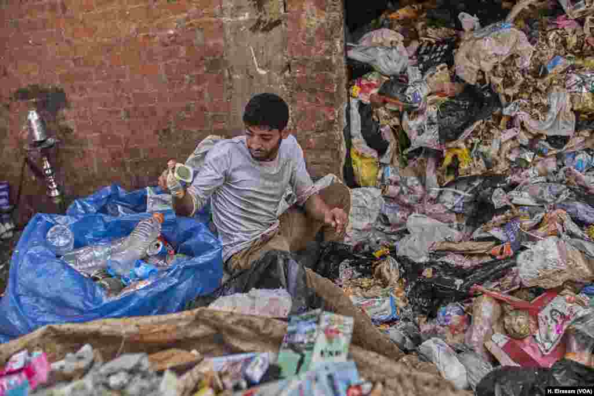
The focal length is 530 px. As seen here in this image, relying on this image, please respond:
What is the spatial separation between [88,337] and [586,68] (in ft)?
12.5

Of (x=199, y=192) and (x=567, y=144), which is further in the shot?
(x=567, y=144)

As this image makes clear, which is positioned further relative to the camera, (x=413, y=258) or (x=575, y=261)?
(x=413, y=258)

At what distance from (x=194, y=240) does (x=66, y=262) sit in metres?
0.65

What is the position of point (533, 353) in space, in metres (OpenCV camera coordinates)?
(1.19, 0.78, 2.67)

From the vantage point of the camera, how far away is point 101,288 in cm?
264

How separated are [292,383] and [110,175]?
3.12 m

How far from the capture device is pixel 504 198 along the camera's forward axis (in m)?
3.77

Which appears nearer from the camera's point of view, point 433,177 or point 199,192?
point 199,192

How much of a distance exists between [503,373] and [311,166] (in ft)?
6.45

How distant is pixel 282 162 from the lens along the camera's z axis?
3.01 meters

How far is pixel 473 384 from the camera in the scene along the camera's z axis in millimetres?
2559

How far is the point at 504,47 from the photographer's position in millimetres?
3906

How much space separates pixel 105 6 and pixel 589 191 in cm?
366

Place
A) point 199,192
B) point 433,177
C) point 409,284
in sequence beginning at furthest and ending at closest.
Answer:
point 433,177, point 409,284, point 199,192

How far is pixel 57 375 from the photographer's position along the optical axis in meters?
1.61

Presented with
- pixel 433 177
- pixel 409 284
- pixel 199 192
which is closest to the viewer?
pixel 199 192

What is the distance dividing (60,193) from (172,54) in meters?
1.53

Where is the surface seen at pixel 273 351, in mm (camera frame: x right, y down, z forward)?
(-82, 536, 1857)

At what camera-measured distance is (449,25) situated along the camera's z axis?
4.41 m

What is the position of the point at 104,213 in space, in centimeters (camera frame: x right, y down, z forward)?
(-129, 11, 356)

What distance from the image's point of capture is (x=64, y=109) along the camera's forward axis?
411cm

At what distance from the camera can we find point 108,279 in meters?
2.78
